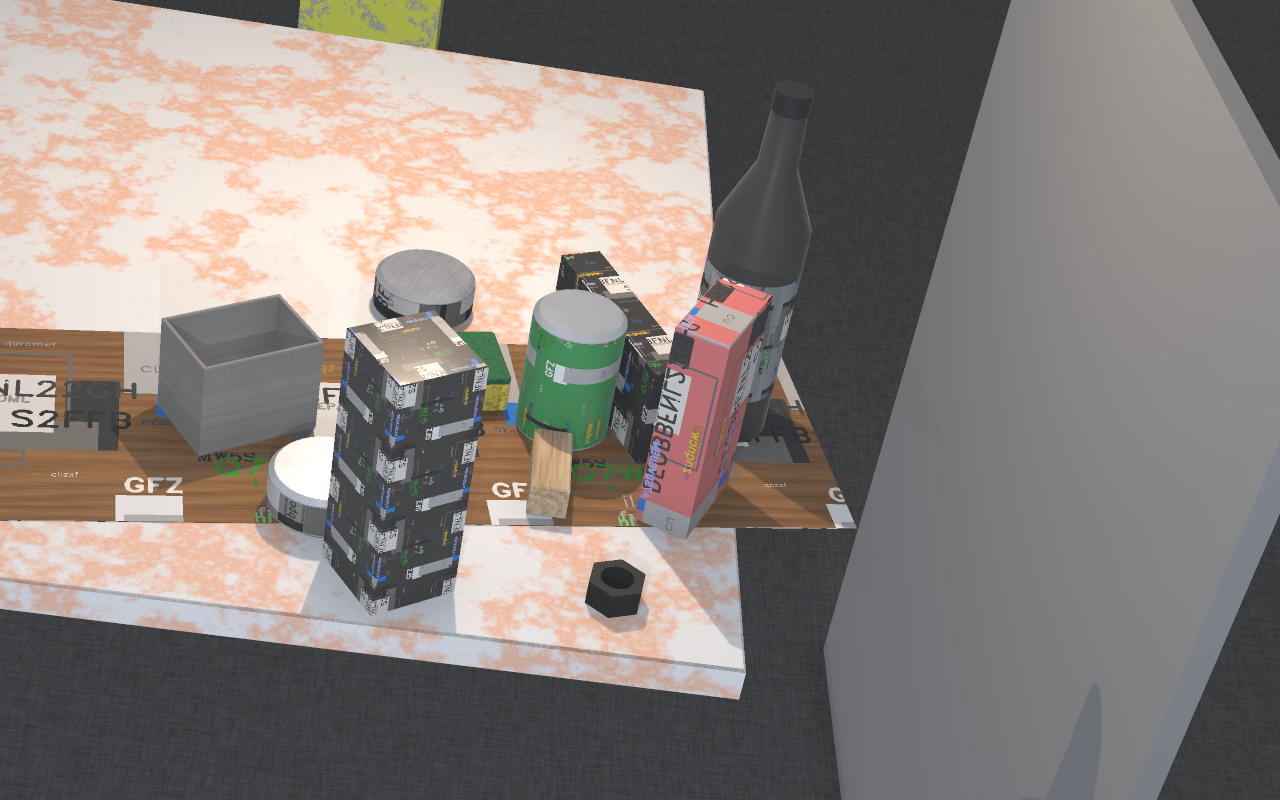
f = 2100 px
the block at 550,473 camera distance (meters) = 1.58
the can at 424,286 observed depth (meters) = 1.76
depth reading for the box at 702,406 (meters) = 1.53
